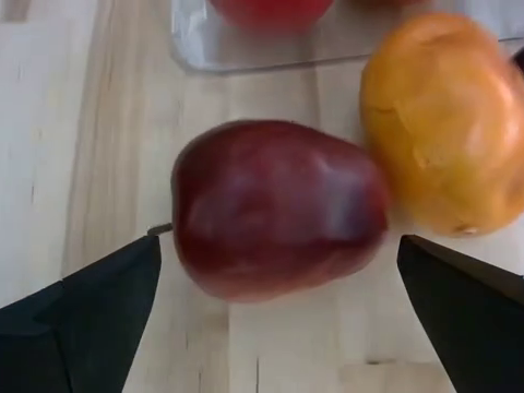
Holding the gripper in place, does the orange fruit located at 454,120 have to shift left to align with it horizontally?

Yes

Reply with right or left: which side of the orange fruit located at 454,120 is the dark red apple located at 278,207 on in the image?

Left

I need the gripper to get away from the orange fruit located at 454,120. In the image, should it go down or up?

Down

